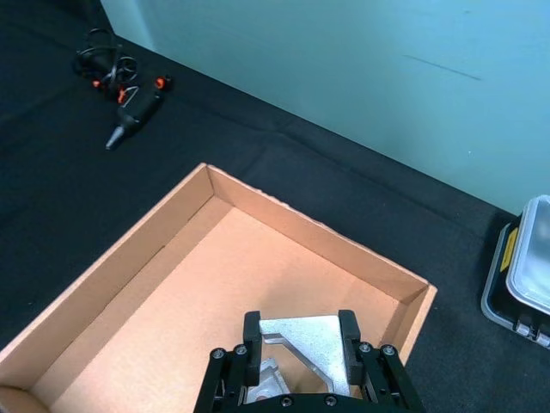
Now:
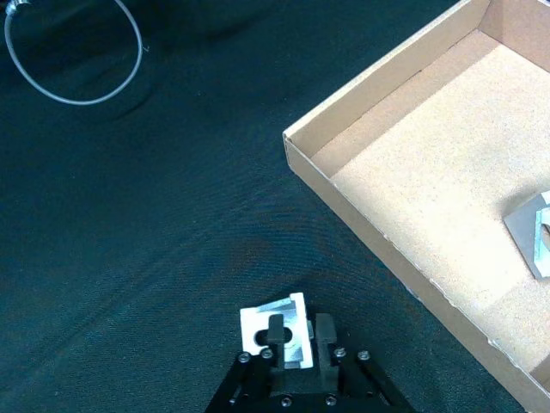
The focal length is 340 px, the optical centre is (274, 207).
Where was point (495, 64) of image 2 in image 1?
[229, 227]
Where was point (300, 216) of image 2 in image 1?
out of view
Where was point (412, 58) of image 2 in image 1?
[140, 246]
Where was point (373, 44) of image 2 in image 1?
[124, 224]
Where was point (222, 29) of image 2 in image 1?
out of view
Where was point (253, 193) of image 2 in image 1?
out of view
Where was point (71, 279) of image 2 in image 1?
out of view
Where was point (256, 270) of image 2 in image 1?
out of view
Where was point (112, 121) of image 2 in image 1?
out of view
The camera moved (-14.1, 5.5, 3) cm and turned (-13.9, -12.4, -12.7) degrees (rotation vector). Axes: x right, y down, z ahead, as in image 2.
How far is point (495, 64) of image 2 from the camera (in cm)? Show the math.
Same point in image 1: (229, 227)
Lens distortion: small
Without the rotation = (229, 227) rotated by (13.9, 12.4, 12.7) degrees = (308, 142)
Disparity in x = 308 - 495 = -187 px
Pixels from centre = 308 - 274 = 34 px
Depth = (focal length * move right - pixels from centre * move ahead) / disparity = (340 * (-14.1) - 34 * 3) / (-187) = (-4794 - 102) / (-187) = -4896 / (-187) = 26.2 cm
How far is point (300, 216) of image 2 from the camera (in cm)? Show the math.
Same point in image 1: out of view, so can't triangulate
Estimated depth: about 22.9 cm
